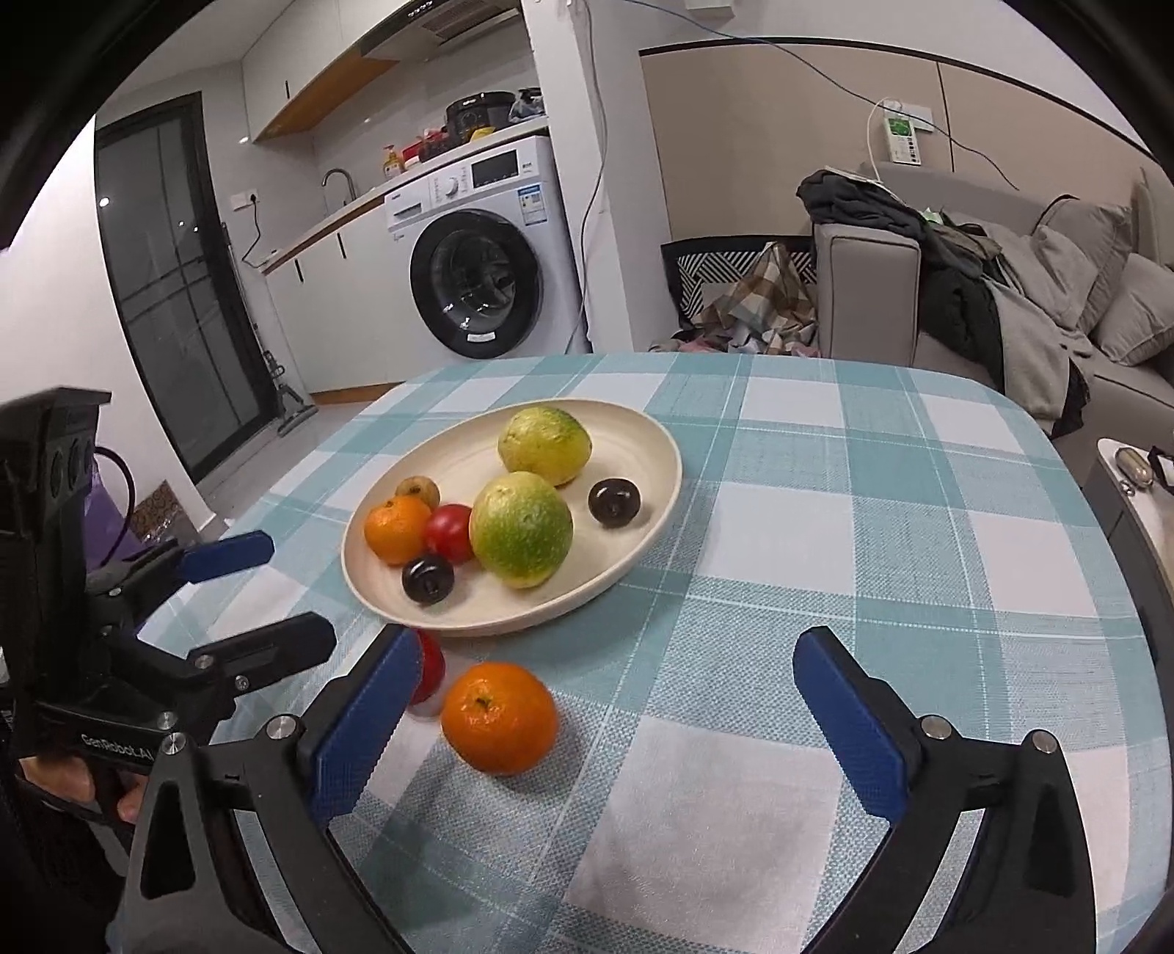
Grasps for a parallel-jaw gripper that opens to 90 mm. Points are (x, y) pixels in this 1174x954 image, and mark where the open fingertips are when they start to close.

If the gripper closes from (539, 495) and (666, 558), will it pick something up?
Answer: No

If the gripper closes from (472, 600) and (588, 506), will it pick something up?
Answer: Yes

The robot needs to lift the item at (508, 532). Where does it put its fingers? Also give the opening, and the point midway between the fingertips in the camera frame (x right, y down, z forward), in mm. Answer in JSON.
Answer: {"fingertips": [[459, 574], [594, 520]], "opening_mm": 68, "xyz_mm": [-38, 18, 205]}

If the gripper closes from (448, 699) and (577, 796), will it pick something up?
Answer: Yes

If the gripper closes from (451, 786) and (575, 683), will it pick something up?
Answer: Yes

